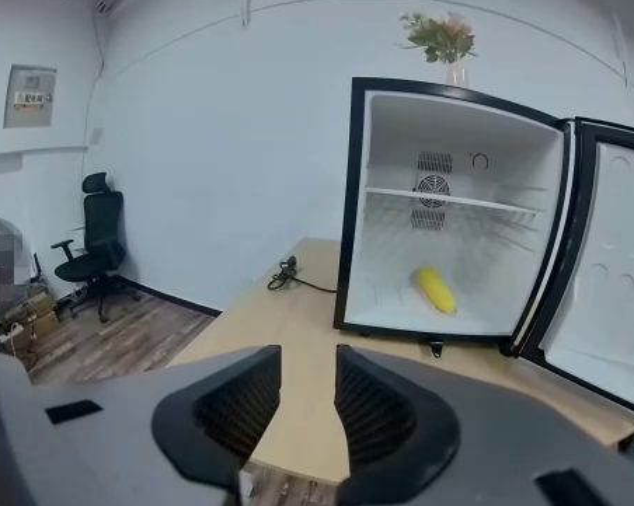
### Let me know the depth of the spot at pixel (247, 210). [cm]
121.0 centimetres.

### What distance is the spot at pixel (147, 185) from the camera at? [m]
1.306 metres.

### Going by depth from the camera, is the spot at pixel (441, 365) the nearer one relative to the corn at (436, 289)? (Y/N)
Y.

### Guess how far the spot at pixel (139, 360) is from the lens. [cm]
103.4 centimetres.

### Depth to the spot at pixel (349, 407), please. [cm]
9.3 centimetres.

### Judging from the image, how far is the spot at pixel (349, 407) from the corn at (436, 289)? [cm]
44.9 centimetres.

